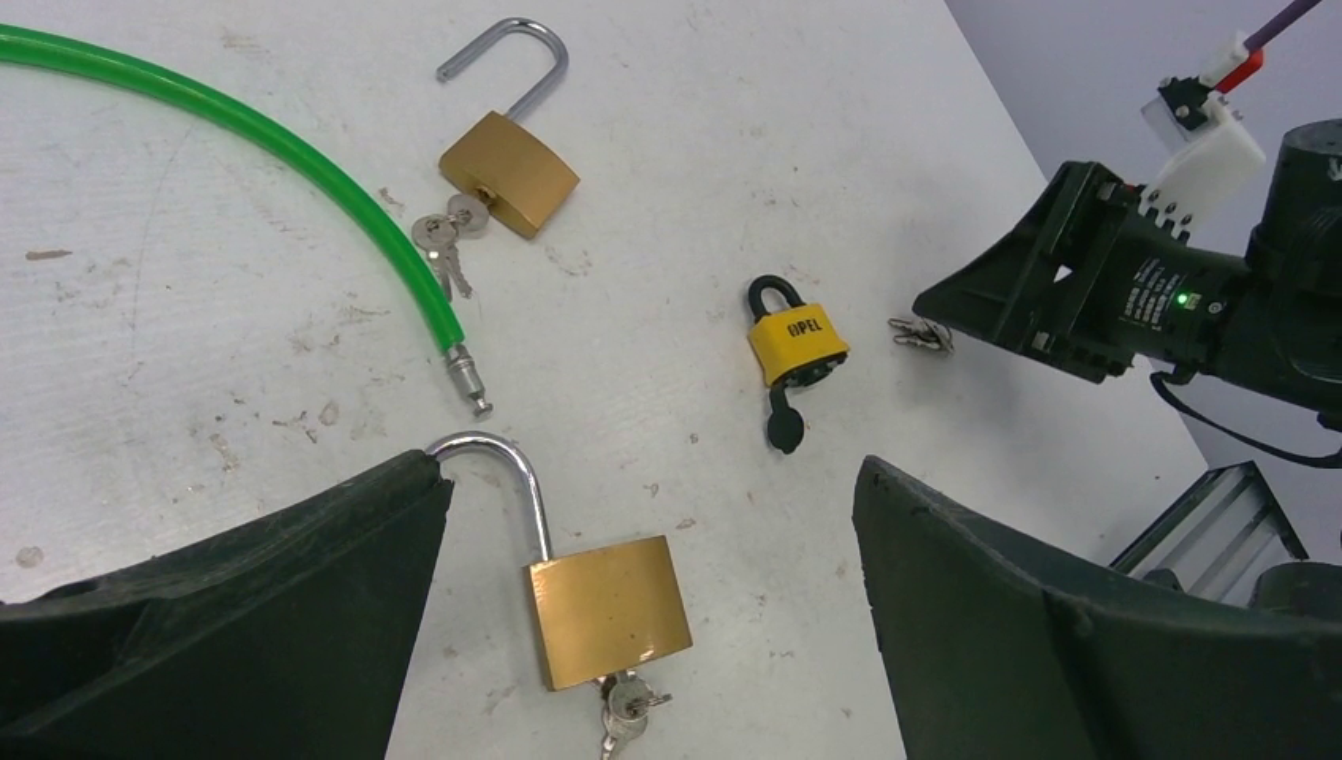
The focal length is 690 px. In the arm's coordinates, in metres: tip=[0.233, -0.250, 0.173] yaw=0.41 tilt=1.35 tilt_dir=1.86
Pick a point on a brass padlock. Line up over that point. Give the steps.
Brass padlock: pixel (610, 610)
Spot straight below the gripper: (468, 574)
Gap right in the image ≈ 0.056 m
Gap up in the image ≈ -0.011 m
Image right, in the arm's axes = (cos(yaw), sin(yaw)) = (cos(0.41), sin(0.41)) = (0.917, 0.399)
Image up, in the arm's axes = (-sin(yaw), cos(yaw)) = (-0.399, 0.917)
Move = gap right * image right + gap up * image up = 0.056 * (0.917, 0.399) + (-0.011) * (-0.399, 0.917) = (0.056, 0.012) m
Target = tip + move = (0.233, -0.250) + (0.056, 0.012) = (0.289, -0.238) m
Length of the move = sqrt(0.056^2 + 0.012^2) = 0.057 m
Lined up already (within 0.02 m)? 0.057 >= 0.02, so no
